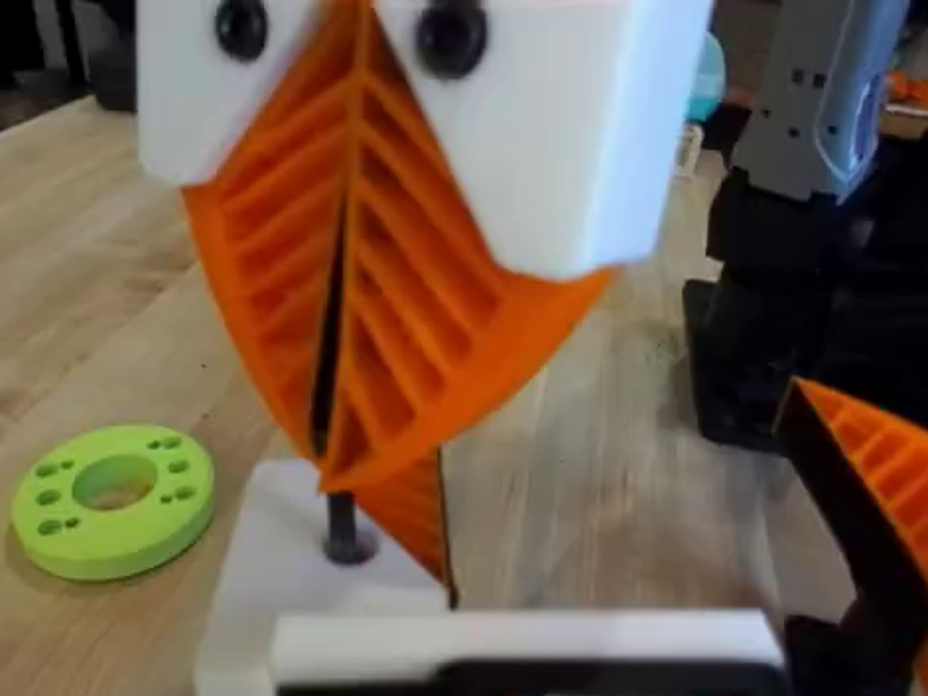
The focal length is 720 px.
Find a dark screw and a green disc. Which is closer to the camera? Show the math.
Dark screw: pixel (245, 32), depth ≈ 12.6 cm
Green disc: pixel (113, 495), depth ≈ 35.5 cm
Depths: 12.6 < 35.5
Answer: dark screw
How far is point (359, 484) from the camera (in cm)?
13.9
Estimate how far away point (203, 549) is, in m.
0.338
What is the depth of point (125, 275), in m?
0.535
